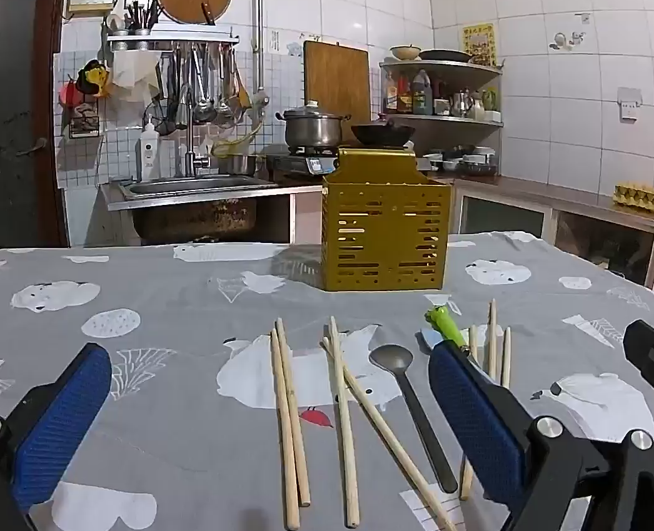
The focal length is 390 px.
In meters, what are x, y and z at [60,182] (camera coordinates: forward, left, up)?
(1.297, 1.092, 0.337)

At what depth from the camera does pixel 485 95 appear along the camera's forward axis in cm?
200.6

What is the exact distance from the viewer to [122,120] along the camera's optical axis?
1373 millimetres

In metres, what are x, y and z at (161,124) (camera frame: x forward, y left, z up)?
(1.432, 0.680, 0.590)

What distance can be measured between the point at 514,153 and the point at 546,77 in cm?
49.9

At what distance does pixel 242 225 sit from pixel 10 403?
3.762 feet

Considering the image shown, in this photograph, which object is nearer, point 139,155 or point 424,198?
point 424,198

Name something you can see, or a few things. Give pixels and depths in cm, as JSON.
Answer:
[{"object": "grey tablecloth", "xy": [155, 335], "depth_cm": 33.1}, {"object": "yellow slotted utensil holder", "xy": [384, 232], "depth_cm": 44.4}, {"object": "metal spoon", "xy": [415, 403], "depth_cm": 26.3}]

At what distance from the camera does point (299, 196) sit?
1331 millimetres

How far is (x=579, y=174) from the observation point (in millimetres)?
1700

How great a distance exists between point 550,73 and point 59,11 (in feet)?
7.976

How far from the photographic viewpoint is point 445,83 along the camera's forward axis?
206.5 cm

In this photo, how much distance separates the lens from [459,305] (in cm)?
42.0

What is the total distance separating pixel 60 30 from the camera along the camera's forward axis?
1.082 metres

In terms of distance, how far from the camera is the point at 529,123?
1.873 metres

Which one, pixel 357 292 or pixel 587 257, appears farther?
pixel 587 257

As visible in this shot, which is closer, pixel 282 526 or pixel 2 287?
pixel 282 526

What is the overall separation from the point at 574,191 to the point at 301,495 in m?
1.975
